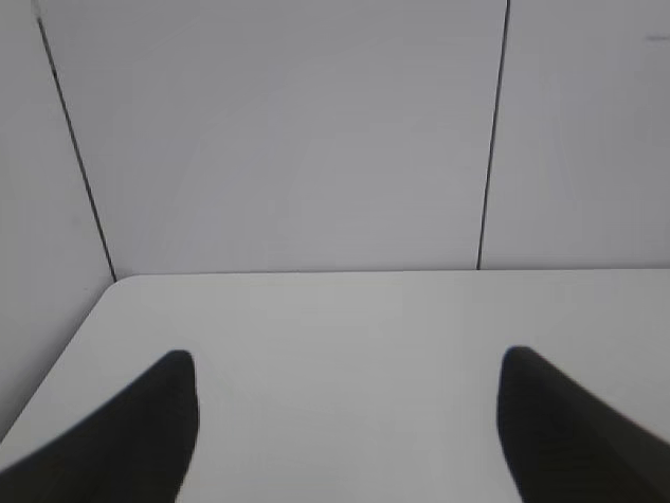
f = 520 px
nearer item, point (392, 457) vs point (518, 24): point (392, 457)
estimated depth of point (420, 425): 41.2 cm
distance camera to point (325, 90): 53.4 cm
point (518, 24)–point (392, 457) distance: 40.4 cm
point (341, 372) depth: 46.8 cm
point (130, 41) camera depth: 51.8 cm
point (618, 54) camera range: 50.3 cm
